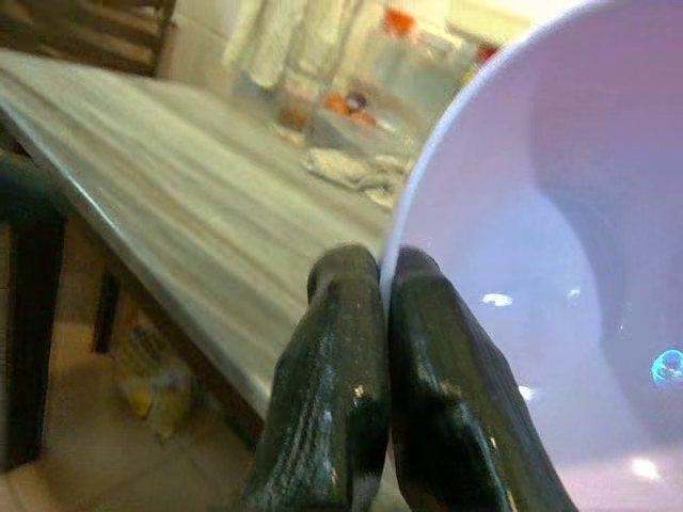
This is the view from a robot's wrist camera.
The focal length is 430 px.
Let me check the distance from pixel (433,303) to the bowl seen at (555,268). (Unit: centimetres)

Roughly 7.5 centimeters.

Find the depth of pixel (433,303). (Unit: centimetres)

Somewhere near 6.8 centimeters.

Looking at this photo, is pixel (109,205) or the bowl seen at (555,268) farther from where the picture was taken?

Pixel (109,205) sits farther back.

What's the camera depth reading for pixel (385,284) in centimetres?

About 7.8 centimeters from the camera.

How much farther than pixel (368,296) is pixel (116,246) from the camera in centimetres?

The gap is 23.1 centimeters.

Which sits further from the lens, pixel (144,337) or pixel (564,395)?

Pixel (144,337), by depth.

